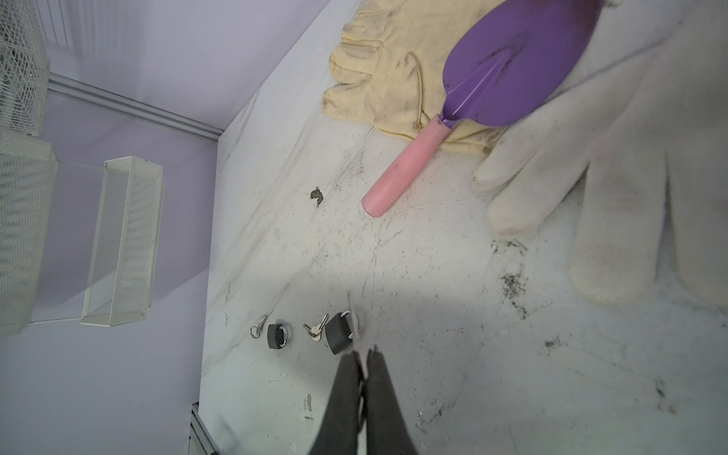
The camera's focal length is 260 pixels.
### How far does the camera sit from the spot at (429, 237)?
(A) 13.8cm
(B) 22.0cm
B

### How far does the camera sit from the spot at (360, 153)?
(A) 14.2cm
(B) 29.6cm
B

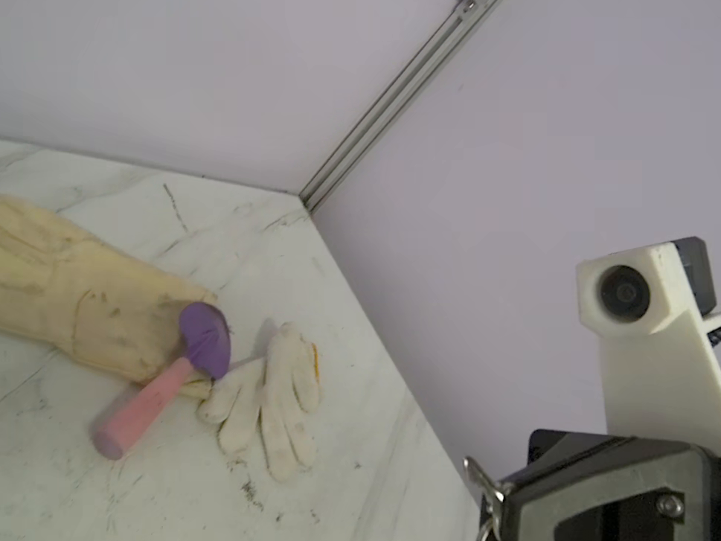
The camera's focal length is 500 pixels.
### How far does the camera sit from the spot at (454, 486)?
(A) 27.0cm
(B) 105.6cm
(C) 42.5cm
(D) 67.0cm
D

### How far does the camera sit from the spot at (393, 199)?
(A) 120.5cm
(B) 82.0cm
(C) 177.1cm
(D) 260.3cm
B

